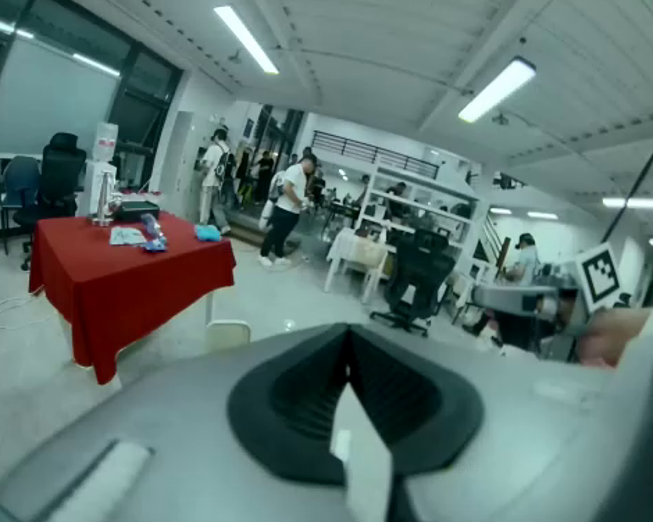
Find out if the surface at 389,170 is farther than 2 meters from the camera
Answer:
Yes.
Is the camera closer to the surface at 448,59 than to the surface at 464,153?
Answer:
Yes.
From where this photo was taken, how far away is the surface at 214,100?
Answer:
3.14 meters.
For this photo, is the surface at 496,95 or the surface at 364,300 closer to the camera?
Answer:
The surface at 496,95.
